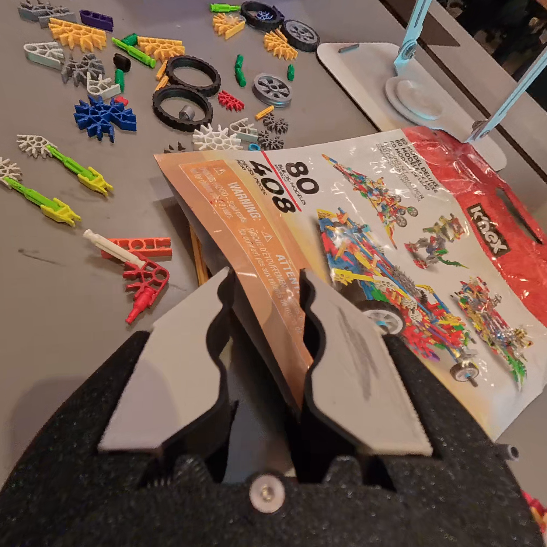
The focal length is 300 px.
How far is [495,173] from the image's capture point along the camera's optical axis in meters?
0.347

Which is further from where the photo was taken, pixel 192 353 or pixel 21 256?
pixel 21 256

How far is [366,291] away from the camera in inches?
7.99

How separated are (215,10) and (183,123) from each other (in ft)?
0.613

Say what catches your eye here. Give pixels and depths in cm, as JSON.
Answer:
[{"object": "printed plastic bag", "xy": [394, 218], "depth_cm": 25.5}, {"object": "red connector", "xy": [147, 277], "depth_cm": 17.1}, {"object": "yellow rod", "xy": [199, 256], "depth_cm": 18.4}, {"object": "blue connector", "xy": [105, 117], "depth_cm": 21.6}]

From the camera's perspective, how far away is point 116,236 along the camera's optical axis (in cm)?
17.9

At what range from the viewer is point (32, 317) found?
14.3 cm

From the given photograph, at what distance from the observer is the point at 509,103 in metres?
0.313

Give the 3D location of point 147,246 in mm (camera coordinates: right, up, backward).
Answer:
(-76, 15, -181)

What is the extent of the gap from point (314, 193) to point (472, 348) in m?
0.160

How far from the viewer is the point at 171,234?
0.191m

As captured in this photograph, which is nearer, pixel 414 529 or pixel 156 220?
pixel 414 529

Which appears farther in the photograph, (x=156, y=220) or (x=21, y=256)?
(x=156, y=220)

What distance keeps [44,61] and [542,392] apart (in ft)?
1.426

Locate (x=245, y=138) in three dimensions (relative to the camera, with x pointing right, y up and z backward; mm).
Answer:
(-23, 107, -254)

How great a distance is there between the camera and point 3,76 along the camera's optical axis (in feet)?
0.696

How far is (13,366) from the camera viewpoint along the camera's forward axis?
5.15 inches

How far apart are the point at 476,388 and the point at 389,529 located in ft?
0.623
